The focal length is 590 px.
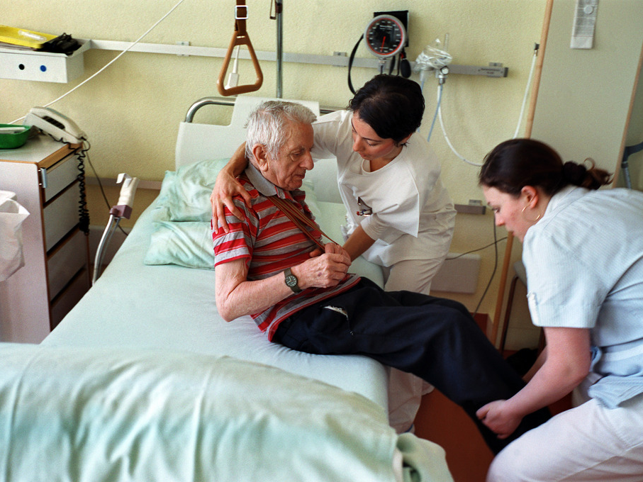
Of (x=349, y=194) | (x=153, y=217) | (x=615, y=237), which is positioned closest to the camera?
(x=615, y=237)

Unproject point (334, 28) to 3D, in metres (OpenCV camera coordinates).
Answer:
(0.06, -0.96, 2.67)

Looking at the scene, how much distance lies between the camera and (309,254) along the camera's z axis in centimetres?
172

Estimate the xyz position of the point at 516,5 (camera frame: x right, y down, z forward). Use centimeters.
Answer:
(86, -104, 260)

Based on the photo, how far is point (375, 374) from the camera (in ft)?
5.14

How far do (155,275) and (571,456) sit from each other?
1.39 meters

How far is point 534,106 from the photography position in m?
2.42

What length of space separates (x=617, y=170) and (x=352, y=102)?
1.35 metres

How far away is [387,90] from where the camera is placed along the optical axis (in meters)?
1.68

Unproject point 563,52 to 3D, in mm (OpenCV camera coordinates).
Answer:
(965, -755, 2355)

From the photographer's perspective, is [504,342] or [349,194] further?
[504,342]

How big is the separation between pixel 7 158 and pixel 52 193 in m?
0.21

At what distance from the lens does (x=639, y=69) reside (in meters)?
2.37

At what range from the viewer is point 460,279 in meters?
3.05

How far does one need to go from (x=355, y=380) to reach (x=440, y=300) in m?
0.45

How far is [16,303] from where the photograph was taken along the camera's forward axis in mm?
2332

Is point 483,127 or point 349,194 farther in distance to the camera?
point 483,127

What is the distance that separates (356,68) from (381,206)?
1.04 m

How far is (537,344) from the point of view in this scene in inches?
111

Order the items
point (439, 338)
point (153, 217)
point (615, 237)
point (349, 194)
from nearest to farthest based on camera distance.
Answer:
point (615, 237) → point (439, 338) → point (349, 194) → point (153, 217)

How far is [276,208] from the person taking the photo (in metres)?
1.68

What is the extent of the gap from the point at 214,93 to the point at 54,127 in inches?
28.7

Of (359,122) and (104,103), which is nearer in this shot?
(359,122)
